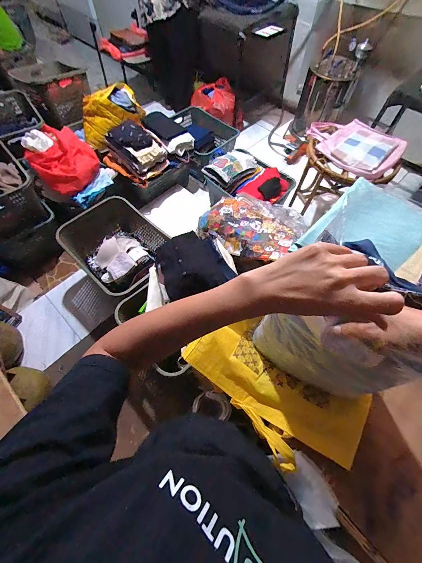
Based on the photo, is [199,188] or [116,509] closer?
[116,509]

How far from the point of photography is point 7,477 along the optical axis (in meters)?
0.182

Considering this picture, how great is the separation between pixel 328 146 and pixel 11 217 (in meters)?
1.862

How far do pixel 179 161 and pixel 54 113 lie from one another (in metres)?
1.070

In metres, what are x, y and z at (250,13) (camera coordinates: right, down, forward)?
(0.300, -2.030, 1.938)

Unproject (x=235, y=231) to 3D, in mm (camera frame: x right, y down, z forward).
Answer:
(111, -228, 1167)

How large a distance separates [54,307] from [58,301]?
123mm

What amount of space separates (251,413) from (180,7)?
2.713 m

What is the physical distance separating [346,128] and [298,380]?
5.607 feet

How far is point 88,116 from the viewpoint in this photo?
67.35 inches

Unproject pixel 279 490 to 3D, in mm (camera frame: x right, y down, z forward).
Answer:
(102, 308, 377)

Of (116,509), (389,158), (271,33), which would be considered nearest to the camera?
(116,509)

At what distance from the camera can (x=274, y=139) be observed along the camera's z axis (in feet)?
7.815

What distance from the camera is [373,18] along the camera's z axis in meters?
1.824

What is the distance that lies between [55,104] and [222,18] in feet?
4.820

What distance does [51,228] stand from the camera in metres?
1.641

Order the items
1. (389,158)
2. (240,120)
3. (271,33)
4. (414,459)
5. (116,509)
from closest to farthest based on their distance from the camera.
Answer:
1. (116,509)
2. (414,459)
3. (389,158)
4. (271,33)
5. (240,120)

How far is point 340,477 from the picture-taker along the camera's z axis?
52.5cm

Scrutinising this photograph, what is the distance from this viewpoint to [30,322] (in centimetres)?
145.9

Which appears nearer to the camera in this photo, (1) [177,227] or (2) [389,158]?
(2) [389,158]

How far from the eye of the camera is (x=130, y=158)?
1567mm

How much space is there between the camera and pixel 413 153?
2.142 meters

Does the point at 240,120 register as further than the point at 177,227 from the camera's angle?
Yes
